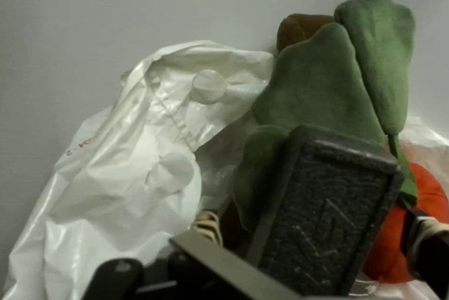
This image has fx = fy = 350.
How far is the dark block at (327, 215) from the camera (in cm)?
15.5
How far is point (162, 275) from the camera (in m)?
0.109
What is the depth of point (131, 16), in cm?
24.9
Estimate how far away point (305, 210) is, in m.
0.151
